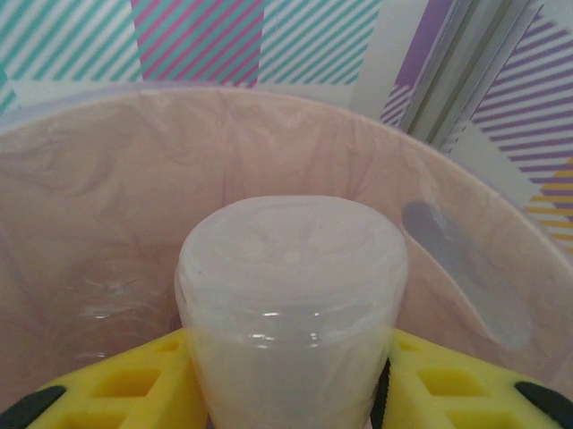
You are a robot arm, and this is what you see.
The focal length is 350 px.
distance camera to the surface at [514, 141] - 27.3 centimetres.
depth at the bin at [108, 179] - 18.1 centimetres.
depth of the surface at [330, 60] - 28.5 centimetres.
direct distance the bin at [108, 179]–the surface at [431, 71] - 27.4 centimetres.
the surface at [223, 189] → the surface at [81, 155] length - 7.6 centimetres.
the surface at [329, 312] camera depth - 6.4 centimetres.
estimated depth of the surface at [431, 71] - 30.5 centimetres.
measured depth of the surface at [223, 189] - 21.1 centimetres.
